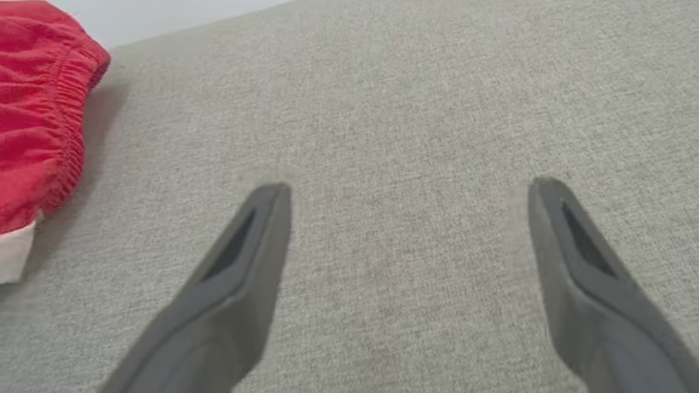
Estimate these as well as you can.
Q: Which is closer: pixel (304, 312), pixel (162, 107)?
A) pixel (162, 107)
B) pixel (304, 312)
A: B) pixel (304, 312)
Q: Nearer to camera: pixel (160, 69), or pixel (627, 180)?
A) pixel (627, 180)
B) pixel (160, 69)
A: A) pixel (627, 180)
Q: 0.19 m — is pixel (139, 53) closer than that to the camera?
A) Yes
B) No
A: B) No
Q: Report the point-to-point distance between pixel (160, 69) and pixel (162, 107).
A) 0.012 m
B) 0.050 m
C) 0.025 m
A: B) 0.050 m
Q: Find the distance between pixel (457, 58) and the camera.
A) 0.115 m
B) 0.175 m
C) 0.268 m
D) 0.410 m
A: C) 0.268 m
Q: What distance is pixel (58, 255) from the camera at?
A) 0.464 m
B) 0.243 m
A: B) 0.243 m
